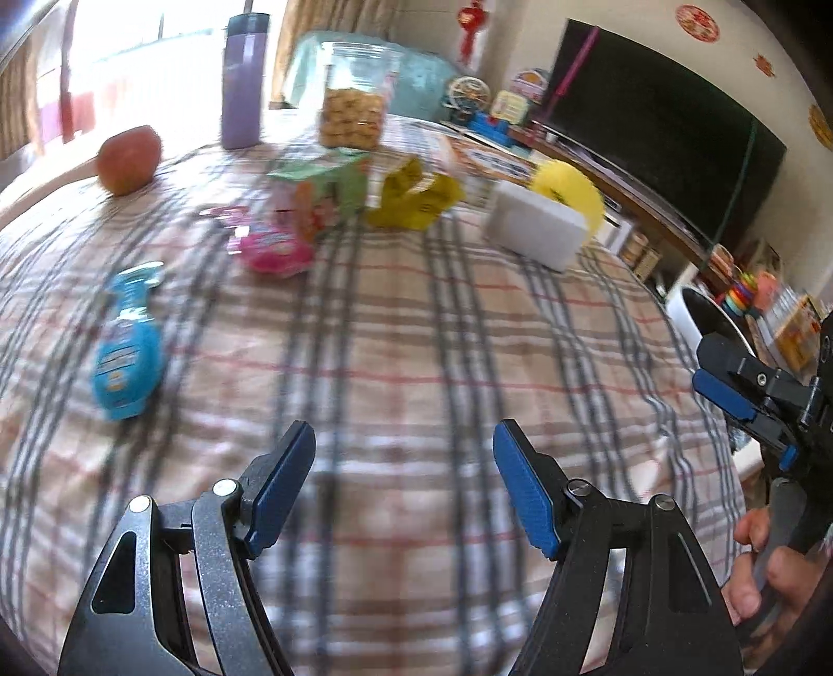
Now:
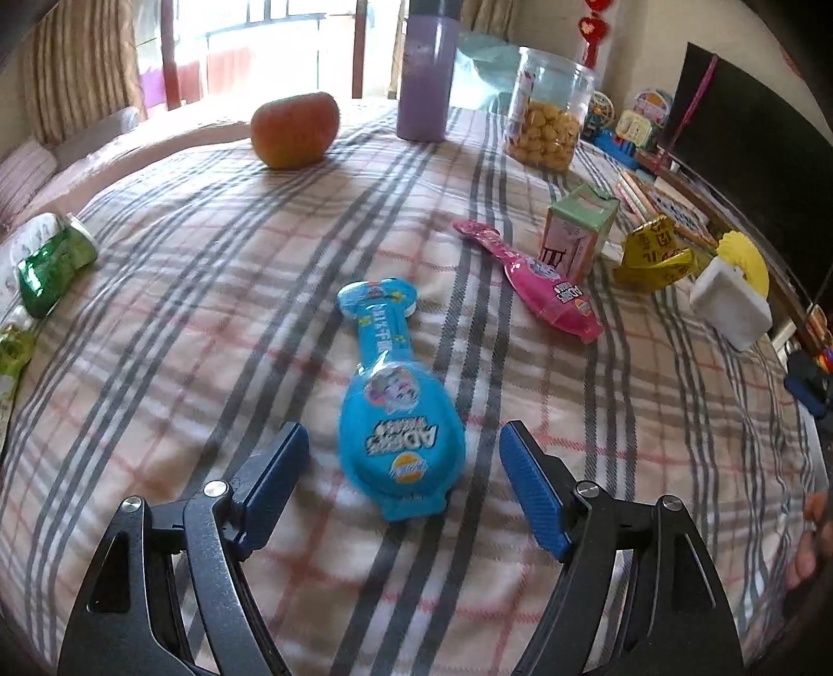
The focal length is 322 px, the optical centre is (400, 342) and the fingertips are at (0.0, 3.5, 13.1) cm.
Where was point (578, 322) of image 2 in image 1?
[271, 261]
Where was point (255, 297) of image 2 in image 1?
[73, 294]
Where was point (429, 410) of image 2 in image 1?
[136, 342]
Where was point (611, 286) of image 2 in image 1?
[365, 232]
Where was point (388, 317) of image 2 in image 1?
[135, 289]
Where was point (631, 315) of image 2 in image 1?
[378, 251]
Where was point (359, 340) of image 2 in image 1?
[119, 308]
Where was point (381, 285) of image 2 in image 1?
[137, 268]
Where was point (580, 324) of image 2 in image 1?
[273, 262]
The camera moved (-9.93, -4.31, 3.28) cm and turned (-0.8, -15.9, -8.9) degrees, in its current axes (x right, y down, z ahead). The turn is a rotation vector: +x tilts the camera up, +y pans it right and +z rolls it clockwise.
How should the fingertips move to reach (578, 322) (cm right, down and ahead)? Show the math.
In image 1: (271, 261)
Lens distortion: too large to triangulate
Depth by eye ≈ 13.9 cm
Right of the camera ≈ 8.6 cm
Down from the camera ≈ -1.0 cm
From the fingertips = (right, down, depth) - fingertips = (8.6, -1.0, 13.9) - (0.0, 3.5, 13.1) = (8.6, -4.5, 0.8) cm
Is that point where the fingertips would close? no
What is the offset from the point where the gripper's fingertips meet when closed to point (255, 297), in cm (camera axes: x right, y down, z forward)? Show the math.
In image 1: (73, 294)
Lens distortion: too large to triangulate
Depth by eye ≈ 15.0 cm
Right of the camera ≈ -7.4 cm
Down from the camera ≈ -2.3 cm
From the fingertips = (right, down, depth) - fingertips = (-7.4, -2.3, 15.0) - (0.0, 3.5, 13.1) = (-7.4, -5.8, 1.9) cm
Is that point where the fingertips would close? no
